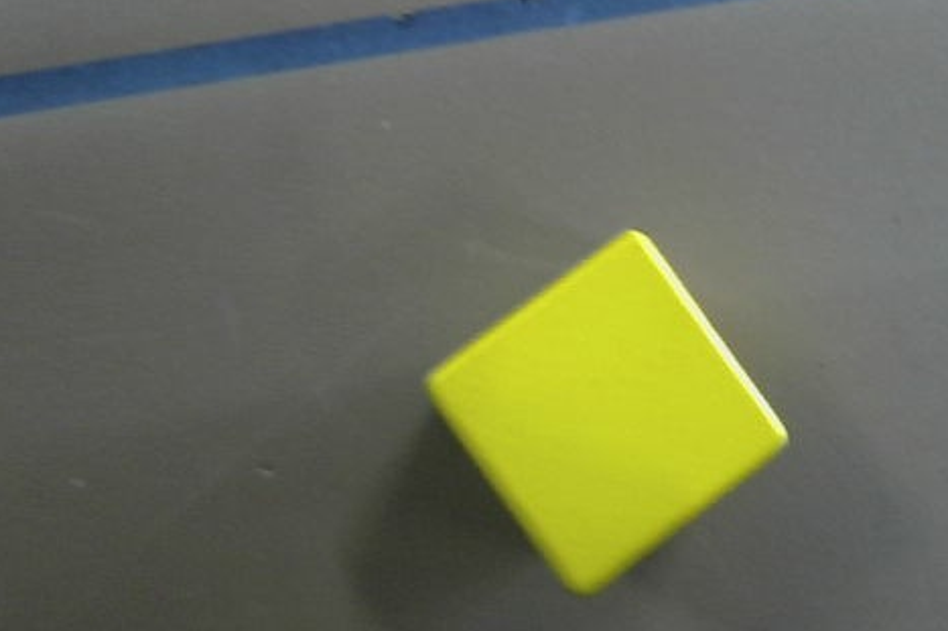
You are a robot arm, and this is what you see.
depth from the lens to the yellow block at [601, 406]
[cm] 17.0cm.
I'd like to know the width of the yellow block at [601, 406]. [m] 0.048m.
